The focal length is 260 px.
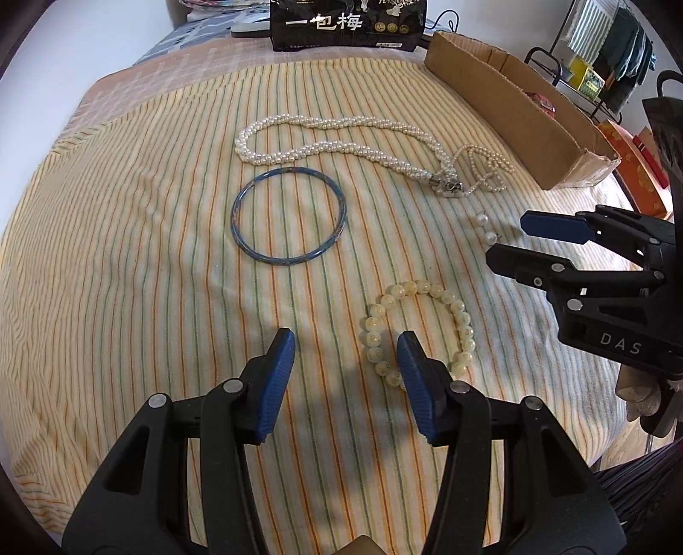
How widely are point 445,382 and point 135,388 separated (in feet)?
0.503

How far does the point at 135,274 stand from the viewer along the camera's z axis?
0.125 metres

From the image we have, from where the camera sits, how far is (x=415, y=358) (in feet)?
0.305

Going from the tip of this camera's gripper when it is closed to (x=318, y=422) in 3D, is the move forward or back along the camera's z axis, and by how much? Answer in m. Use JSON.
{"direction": "back", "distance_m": 0.022}

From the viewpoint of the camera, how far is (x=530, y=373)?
0.123m

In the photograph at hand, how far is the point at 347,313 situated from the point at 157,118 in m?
0.270

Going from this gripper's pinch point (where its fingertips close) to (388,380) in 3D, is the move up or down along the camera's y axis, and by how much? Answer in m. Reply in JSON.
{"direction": "down", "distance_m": 0.018}

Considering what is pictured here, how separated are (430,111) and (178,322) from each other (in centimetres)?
27.3

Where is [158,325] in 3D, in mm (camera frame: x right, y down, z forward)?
(-101, 30, 116)

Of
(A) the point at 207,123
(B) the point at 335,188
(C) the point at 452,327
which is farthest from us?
(A) the point at 207,123

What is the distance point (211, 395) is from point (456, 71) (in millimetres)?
364

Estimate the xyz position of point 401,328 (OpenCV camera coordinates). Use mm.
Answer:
(30, 30, 131)

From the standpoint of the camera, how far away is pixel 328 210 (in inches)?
6.07

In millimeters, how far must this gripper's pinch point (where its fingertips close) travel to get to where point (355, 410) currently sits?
37

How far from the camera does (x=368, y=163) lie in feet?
0.571

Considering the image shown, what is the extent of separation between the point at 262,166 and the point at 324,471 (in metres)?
0.186

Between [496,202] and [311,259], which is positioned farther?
[496,202]

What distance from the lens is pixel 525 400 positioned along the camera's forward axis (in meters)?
0.061

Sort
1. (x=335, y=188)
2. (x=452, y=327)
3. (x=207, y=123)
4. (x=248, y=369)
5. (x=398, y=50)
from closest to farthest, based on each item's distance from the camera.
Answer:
(x=248, y=369) < (x=452, y=327) < (x=335, y=188) < (x=207, y=123) < (x=398, y=50)

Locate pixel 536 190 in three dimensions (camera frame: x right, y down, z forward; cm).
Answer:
(18.1, -7.4, 18.9)

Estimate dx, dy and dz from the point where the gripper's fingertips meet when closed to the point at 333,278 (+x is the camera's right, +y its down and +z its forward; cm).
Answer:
(-0.5, -3.0, 0.8)

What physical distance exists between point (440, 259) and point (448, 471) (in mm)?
121

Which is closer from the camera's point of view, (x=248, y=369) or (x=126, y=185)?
(x=248, y=369)

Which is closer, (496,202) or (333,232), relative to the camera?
(333,232)

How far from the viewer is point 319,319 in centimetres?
12.9

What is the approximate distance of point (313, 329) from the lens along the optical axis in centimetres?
12.7

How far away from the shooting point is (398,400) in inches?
4.52
